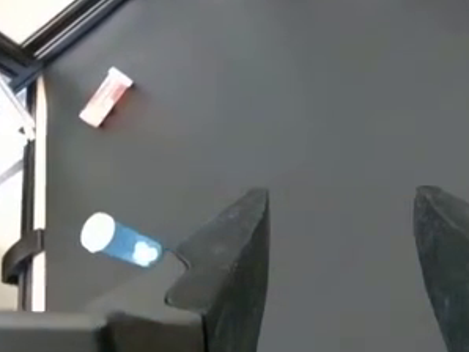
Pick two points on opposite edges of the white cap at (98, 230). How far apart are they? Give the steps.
True size: about 2.9 cm
Opposite edges: (88, 251), (106, 214)
Size in pixels = sqrt((106 - 88)^2 + (251 - 214)^2) = 41 px
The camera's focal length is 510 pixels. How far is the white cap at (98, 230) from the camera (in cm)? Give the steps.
Depth = focal length * true size / size in pixels = 510 * 2.9 / 41 = 36.1 cm
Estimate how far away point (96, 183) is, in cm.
50.0
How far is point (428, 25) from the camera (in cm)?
39.0
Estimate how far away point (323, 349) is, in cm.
30.8
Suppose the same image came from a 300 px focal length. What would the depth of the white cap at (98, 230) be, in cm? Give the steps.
Depth = focal length * true size / size in pixels = 300 * 2.9 / 41 = 21.2 cm
